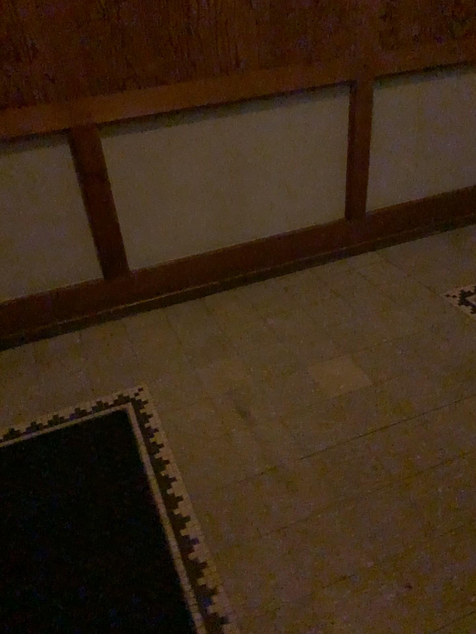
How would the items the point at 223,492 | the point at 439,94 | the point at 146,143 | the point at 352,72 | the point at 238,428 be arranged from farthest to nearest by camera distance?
1. the point at 439,94
2. the point at 352,72
3. the point at 146,143
4. the point at 238,428
5. the point at 223,492

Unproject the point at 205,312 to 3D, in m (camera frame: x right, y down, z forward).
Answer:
(-0.15, 0.01, 2.49)

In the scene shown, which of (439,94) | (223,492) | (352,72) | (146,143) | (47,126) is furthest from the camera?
(439,94)

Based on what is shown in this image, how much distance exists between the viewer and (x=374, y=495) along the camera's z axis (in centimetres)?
158

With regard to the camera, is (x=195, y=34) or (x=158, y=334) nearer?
(x=195, y=34)

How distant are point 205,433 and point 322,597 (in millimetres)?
670

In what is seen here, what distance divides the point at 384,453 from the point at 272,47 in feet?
5.39

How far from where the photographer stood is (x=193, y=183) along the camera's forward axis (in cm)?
237

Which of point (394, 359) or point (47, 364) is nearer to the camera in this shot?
point (394, 359)

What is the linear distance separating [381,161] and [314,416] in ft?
4.78

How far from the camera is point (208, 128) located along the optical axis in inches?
89.3

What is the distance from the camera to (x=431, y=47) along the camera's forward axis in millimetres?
2432

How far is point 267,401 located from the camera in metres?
1.96

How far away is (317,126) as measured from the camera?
2.44 metres

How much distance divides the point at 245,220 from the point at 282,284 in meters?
0.37

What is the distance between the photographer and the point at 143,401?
2.00 metres

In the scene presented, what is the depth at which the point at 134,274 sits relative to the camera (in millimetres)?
2471

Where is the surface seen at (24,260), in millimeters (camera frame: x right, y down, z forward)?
(-905, -214, 2252)

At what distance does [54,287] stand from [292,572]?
1.57 metres

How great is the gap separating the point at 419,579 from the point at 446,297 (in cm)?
140

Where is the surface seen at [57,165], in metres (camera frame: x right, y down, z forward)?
(-0.72, -0.58, 2.11)

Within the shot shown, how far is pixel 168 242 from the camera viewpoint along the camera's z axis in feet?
8.11

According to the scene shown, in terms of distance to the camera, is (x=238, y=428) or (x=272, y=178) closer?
(x=238, y=428)
